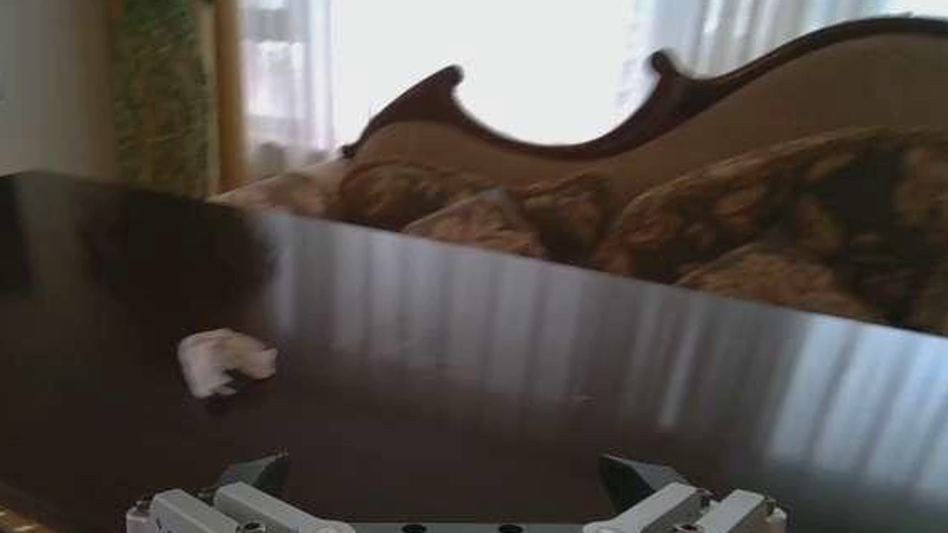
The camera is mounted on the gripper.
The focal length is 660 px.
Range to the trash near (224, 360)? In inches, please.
Approx. 15.7 in.

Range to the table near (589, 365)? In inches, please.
Approx. 17.8 in.

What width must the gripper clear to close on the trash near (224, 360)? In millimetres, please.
Approx. 41 mm.

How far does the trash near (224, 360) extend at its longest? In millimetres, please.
Approx. 58 mm.

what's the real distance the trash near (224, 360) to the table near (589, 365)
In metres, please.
Approx. 0.243 m.

